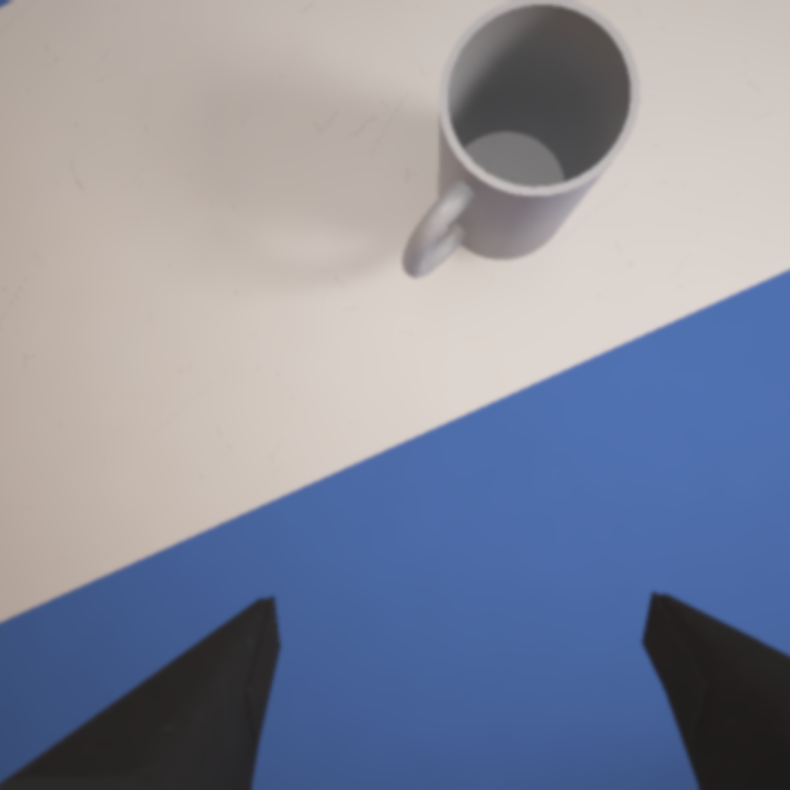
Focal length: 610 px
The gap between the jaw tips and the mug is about 27.4 centimeters.
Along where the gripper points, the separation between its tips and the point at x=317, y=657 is 16.5 centimeters.
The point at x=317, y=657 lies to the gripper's left.
